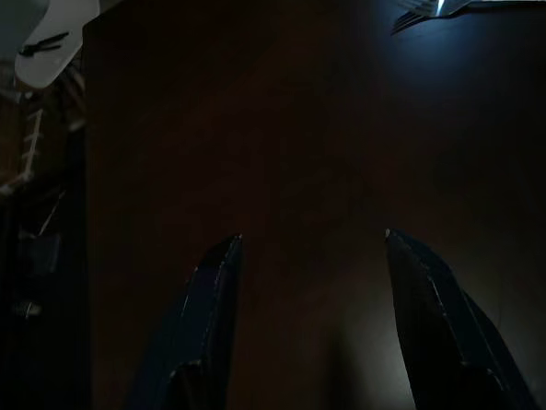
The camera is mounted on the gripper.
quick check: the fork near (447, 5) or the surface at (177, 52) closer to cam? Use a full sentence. Between the fork near (447, 5) and the surface at (177, 52), the one more in the foreground is the fork near (447, 5).
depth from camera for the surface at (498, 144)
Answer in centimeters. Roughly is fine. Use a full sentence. The range from the camera to the surface at (498, 144) is 19 cm.
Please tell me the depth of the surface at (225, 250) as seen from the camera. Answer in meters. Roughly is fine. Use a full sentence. From the viewpoint of this photo, the surface at (225, 250) is 0.10 m away.
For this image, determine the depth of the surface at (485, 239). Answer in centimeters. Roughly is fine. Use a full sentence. From where the picture was taken, the surface at (485, 239) is about 18 cm away.
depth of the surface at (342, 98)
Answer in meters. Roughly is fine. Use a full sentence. Looking through the camera, the surface at (342, 98) is about 0.26 m away.
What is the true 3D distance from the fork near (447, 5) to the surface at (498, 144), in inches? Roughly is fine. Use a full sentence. The direct distance between the fork near (447, 5) and the surface at (498, 144) works out to 5 in.
